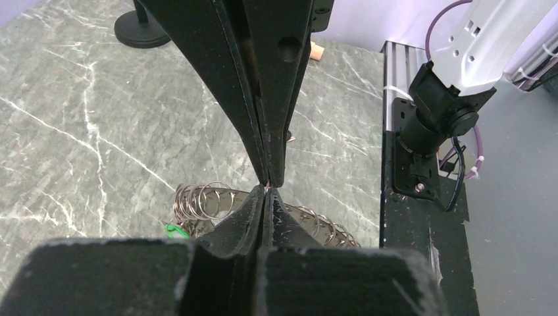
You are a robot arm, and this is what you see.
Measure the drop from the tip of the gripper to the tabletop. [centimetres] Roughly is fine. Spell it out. Twenty-one centimetres
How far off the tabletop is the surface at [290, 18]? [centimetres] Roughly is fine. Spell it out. Thirty centimetres
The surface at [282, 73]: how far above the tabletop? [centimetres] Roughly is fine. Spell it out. Twenty-eight centimetres
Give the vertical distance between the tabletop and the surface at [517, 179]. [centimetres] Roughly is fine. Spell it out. Zero centimetres
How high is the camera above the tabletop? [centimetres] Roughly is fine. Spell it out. Thirty-four centimetres
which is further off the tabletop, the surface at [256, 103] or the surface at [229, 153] The surface at [256, 103]
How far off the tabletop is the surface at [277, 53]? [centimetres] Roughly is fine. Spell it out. Twenty-nine centimetres
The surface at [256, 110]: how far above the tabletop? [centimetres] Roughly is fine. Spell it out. Twenty-six centimetres
